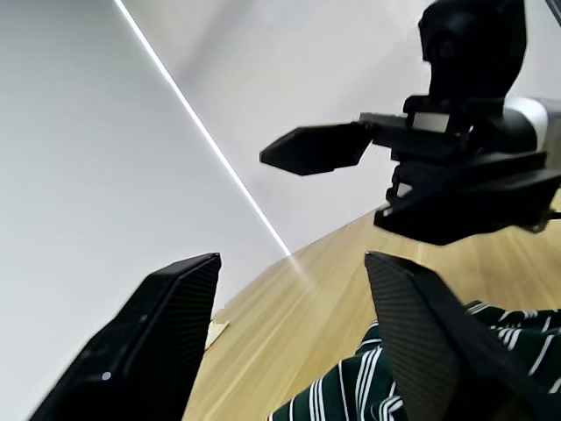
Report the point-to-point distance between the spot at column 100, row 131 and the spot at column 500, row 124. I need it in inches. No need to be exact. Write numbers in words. Thirty-seven inches.
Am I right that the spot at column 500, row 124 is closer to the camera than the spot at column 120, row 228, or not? Yes.
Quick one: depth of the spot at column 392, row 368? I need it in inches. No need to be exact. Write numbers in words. Three inches.
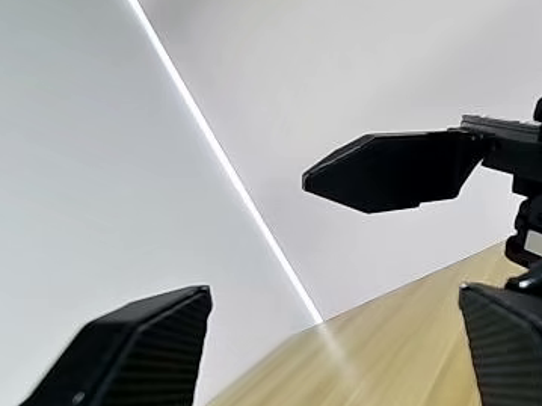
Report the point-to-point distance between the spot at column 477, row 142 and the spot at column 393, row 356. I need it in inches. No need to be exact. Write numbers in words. Seventeen inches.
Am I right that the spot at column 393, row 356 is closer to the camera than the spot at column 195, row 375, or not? No.
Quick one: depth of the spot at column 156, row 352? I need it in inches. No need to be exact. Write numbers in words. Three inches.
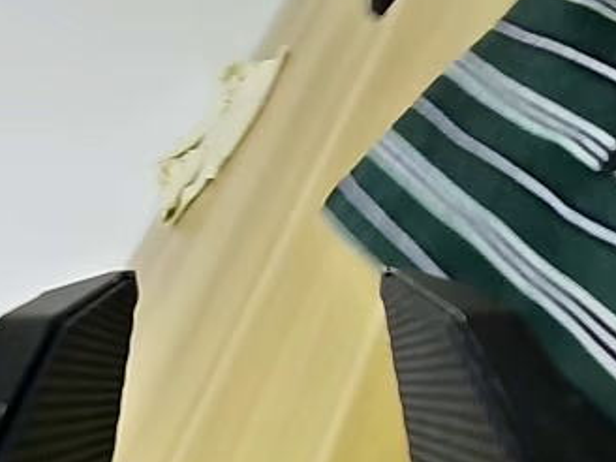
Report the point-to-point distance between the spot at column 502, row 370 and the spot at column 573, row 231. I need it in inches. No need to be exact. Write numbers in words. Four inches.
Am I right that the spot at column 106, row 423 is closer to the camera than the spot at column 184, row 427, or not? Yes.
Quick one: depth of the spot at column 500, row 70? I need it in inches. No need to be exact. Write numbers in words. Nine inches.
